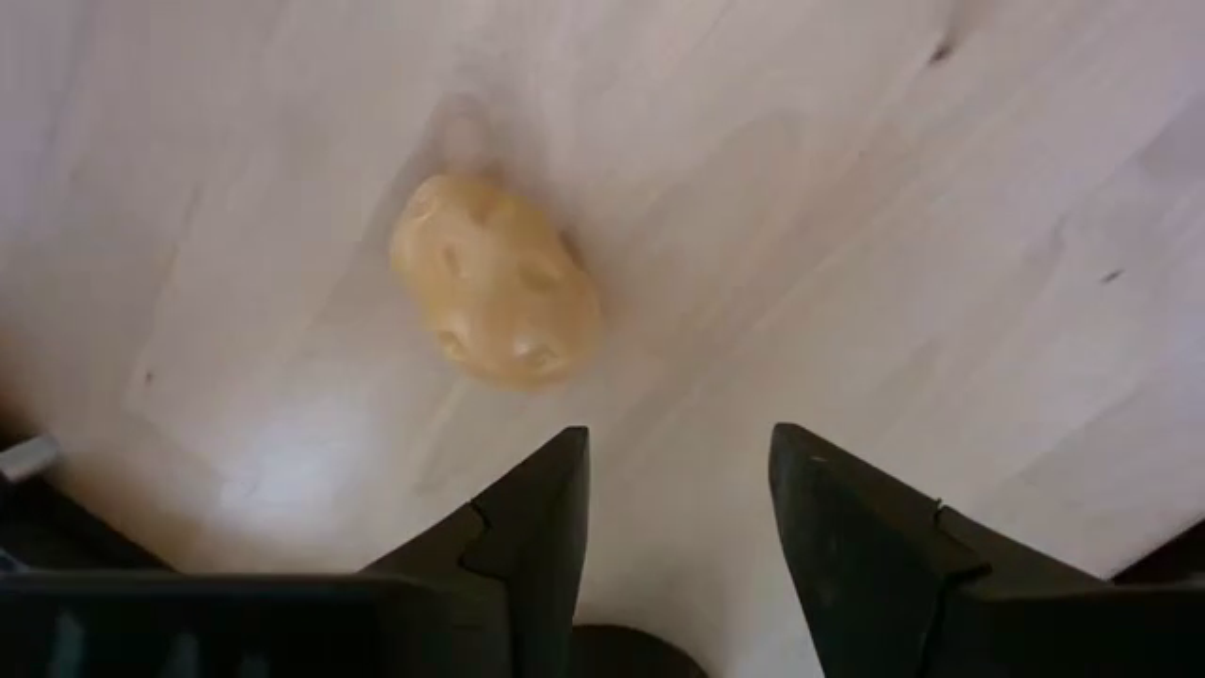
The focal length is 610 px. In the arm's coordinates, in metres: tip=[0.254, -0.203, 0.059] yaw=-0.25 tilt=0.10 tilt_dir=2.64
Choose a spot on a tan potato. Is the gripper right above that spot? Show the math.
Tan potato: at (494, 283)
Spot straight below the gripper: (668, 341)
Error right in the picture ~ -0.040 m
Error up in the picture ~ 0.022 m
Picture right, in the arm's axes = (cos(yaw), sin(yaw)) = (cos(-0.25), sin(-0.25)) = (0.969, -0.247)
Picture up, in the arm's axes = (-sin(yaw), cos(yaw)) = (0.247, 0.969)
Move = error right * picture right + error up * picture up = -0.040 * (0.969, -0.247) + 0.022 * (0.247, 0.969) = (-0.033, 0.031) m
Target = tip + move = (0.254, -0.203) + (-0.033, 0.031) = (0.221, -0.172) m
Distance to move = sqrt((-0.033)**2 + 0.031**2) = 0.045 m
Lined up (within 0.02 m)? 0.045 >= 0.02, so no
